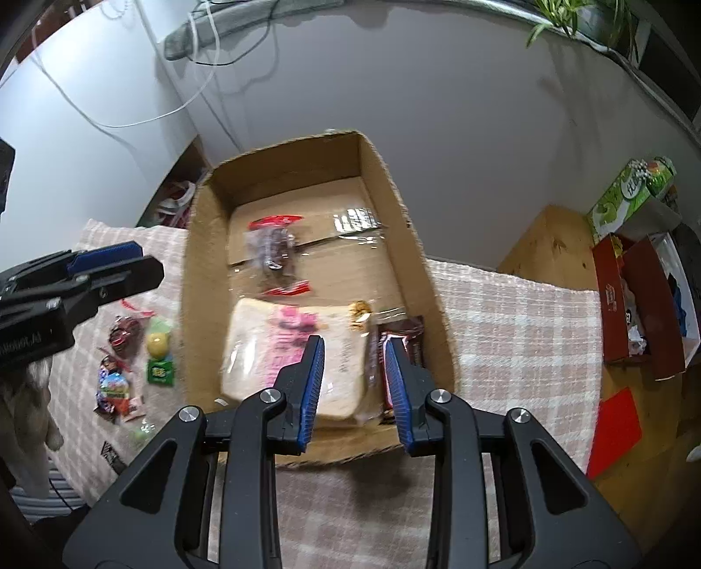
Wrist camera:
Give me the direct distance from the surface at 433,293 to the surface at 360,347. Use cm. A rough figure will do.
About 6 cm
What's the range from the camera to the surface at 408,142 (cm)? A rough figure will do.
About 53 cm
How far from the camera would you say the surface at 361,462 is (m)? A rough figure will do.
About 0.17 m
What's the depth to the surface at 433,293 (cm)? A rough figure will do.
About 16 cm
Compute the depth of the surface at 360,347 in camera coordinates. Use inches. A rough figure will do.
About 7 in
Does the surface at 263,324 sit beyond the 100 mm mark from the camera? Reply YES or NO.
YES
